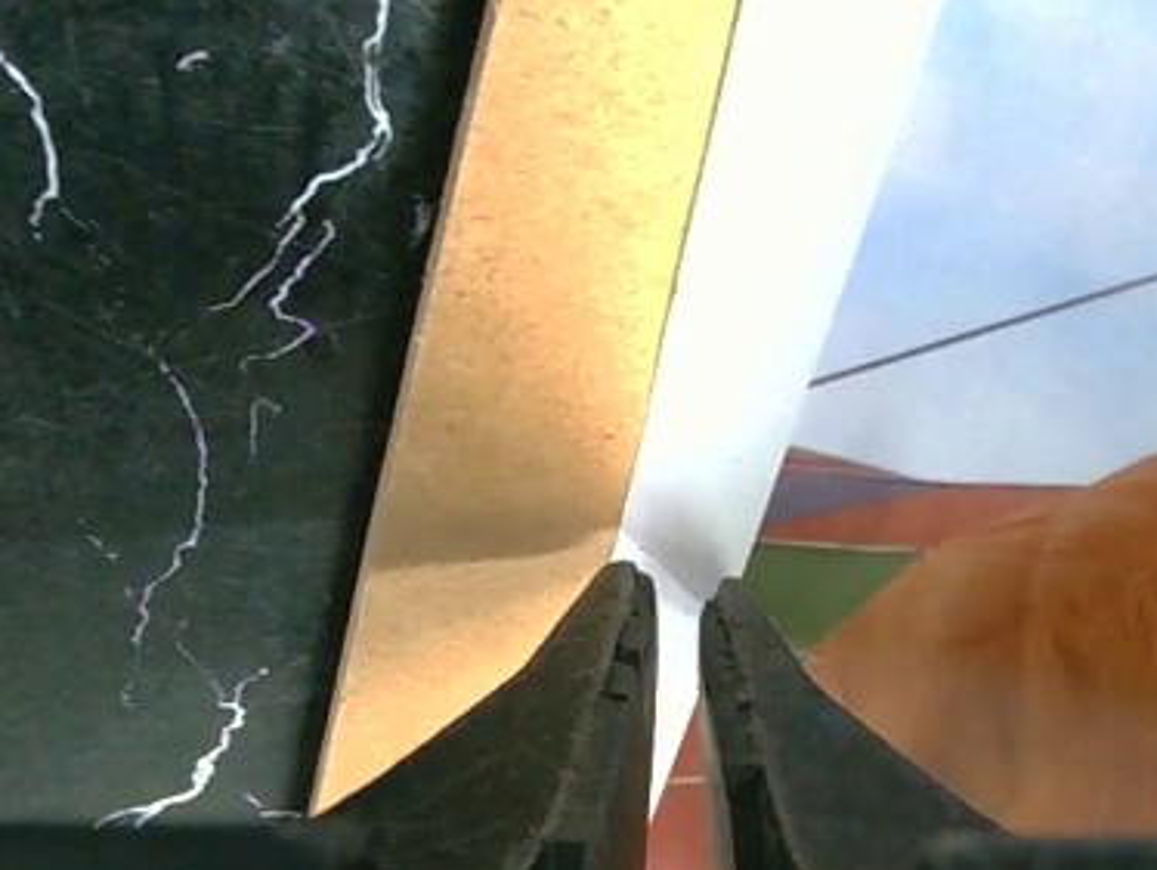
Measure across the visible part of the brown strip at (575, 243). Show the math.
Real size ≈ 2.3 cm
Edge pixels: (442, 213), (674, 267)
Size in the image = √((674 - 442)² + (267 - 213)²) = 238 px
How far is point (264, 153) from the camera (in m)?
0.109
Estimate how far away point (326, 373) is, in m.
0.129
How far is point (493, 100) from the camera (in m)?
0.110
